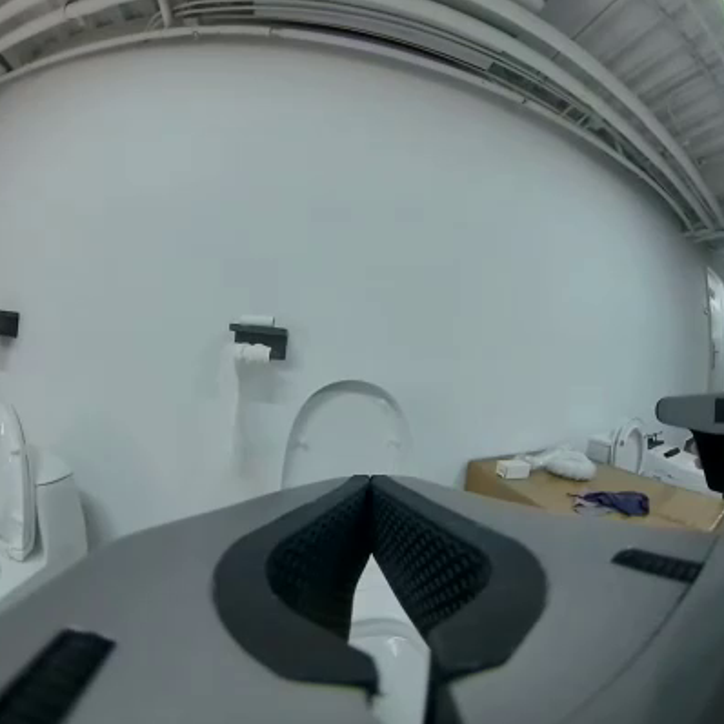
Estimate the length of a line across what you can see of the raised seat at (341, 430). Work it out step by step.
Physical size ≈ 32.5 cm
Opposite edges: (287, 437), (406, 422)
Size in the image = sqrt((406 - 287)^2 + (437 - 422)^2) = 120 px
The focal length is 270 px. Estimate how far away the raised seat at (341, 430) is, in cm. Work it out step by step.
Depth = focal length * physical size / size in the image = 270 * 32.5 / 120 = 73.1 cm
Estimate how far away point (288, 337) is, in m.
0.87
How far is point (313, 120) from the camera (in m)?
0.90
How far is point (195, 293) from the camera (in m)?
0.80
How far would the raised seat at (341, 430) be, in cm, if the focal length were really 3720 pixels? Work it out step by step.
Depth = focal length * physical size / size in the image = 3720 * 32.5 / 120 = 1007.5 cm
